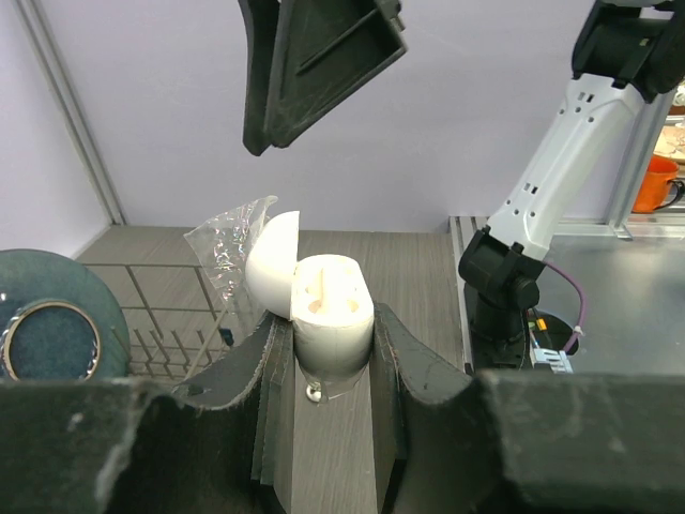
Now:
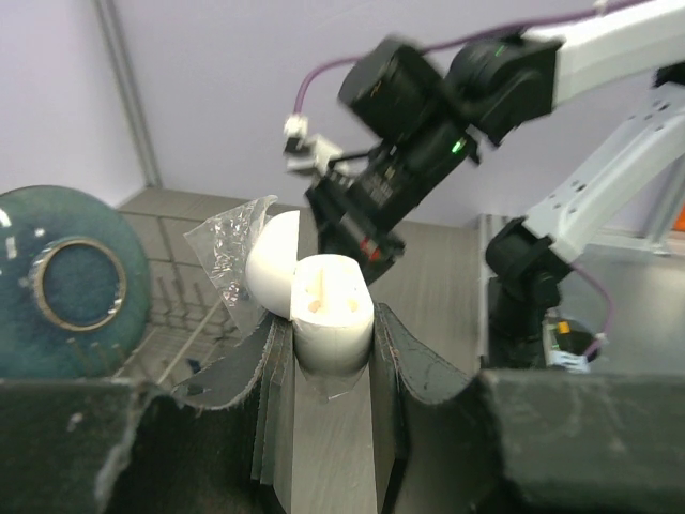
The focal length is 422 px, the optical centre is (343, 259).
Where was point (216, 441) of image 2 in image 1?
on the gripper
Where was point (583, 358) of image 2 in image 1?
[563, 353]
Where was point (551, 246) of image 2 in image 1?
[523, 252]
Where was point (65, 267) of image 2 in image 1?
[35, 333]
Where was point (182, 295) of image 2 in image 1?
[160, 340]
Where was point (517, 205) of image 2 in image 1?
[481, 205]
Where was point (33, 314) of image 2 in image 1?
hidden
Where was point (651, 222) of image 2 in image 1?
[611, 207]
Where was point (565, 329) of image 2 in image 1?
[543, 325]
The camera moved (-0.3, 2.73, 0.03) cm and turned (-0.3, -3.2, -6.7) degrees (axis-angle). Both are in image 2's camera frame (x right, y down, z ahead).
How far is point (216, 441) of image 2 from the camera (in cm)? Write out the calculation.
In image 1: it moves with the camera, so can't triangulate
Depth ~ 5.0 cm
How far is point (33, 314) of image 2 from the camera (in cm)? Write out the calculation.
In image 1: hidden, so can't triangulate
Depth ~ 37.7 cm
